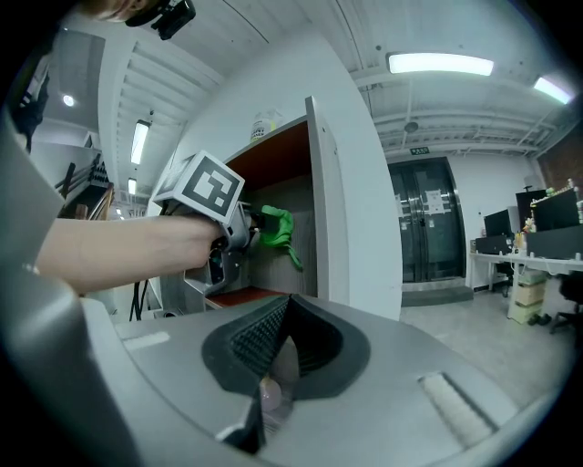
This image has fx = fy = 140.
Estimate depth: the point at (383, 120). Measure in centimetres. I'd say 146.0 cm.
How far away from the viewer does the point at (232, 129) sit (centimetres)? It's roughly 51.8 cm from the lens.
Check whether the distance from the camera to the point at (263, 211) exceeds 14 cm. Yes.
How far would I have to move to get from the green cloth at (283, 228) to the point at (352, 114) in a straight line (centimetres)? Somewhere around 31.0 cm.
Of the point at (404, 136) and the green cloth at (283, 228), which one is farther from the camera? The farther one is the point at (404, 136).
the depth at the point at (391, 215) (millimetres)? About 205 mm from the camera.
